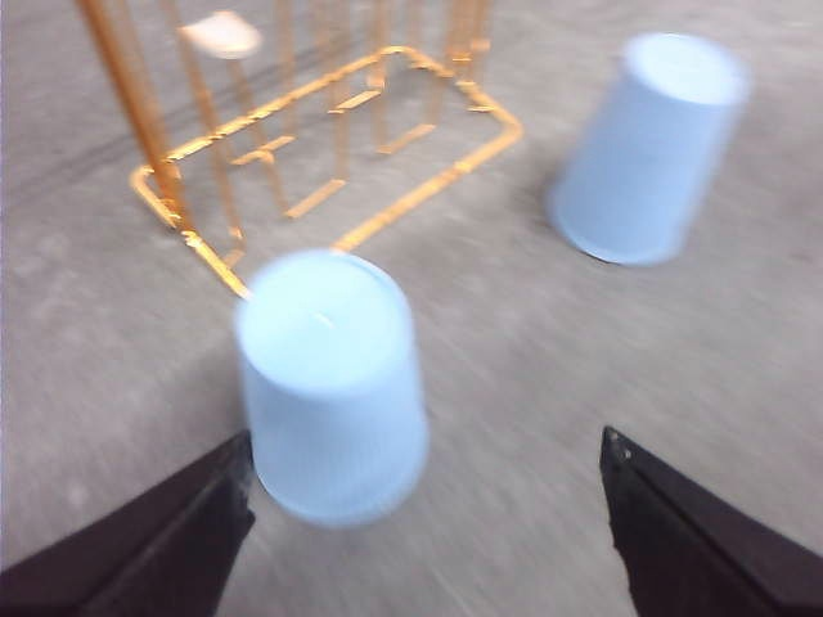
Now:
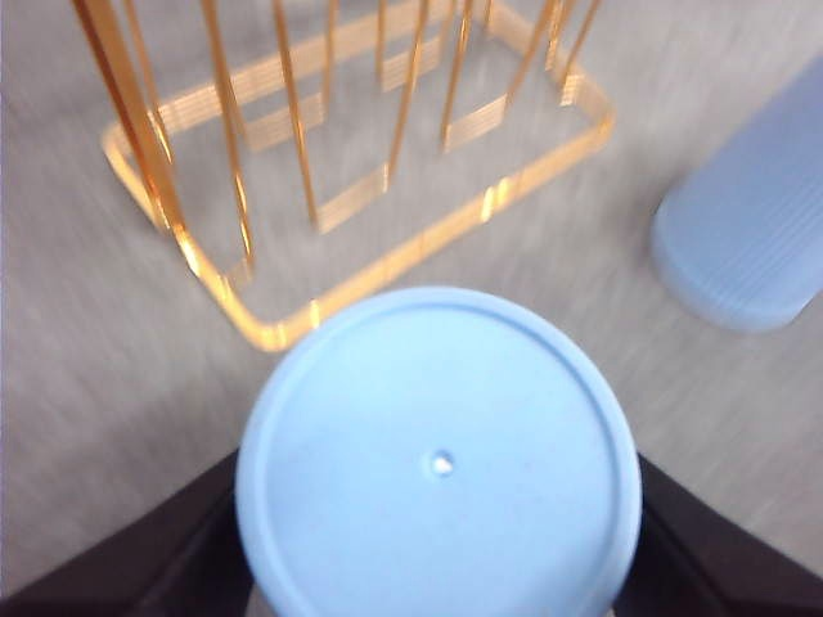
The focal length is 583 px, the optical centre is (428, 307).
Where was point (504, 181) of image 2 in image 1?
[432, 179]
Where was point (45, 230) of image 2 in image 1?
[94, 239]
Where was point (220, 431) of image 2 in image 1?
[224, 360]
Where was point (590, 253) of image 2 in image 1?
[500, 223]
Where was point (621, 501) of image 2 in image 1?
moved
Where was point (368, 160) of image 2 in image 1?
[327, 173]
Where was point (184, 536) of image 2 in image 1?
on the gripper
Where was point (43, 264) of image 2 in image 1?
[93, 261]
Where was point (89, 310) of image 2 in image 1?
[128, 289]
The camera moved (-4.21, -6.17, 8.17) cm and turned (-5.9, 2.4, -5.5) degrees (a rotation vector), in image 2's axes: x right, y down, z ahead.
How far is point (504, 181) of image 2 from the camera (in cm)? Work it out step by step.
Match in image 1: (432, 179)
Lens distortion: small
With the camera's turn undone = (432, 179) rotated by (5.9, -2.4, 5.5) degrees = (423, 114)
Parallax in x = 423 − 504 = -81 px
Pixels from centre = 423 − 428 = -5 px
Depth = (focal length × move right − pixels from centre × move ahead) / parallax = (583 × (-4.21) − (-5) × 8.17) / (-81) = (-2454.43 − (-40.85)) / (-81) = -2413.58 / (-81) = 29.8 cm
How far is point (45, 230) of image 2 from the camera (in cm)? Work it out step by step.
Match in image 1: (94, 239)
Lens distortion: small
With the camera's turn undone = (94, 239) rotated by (5.9, -2.4, 5.5) degrees = (65, 140)
Parallax in y = 140 − 230 = -90 px
Pixels from centre = 140 − 307 = -167 px
Depth = (focal length × move down − pixels from centre × move ahead) / parallax = (583 × (-6.17) − (-167) × 8.17) / (-90) = (-3597.11 − (-1364.39)) / (-90) = -2232.72 / (-90) = 24.8 cm
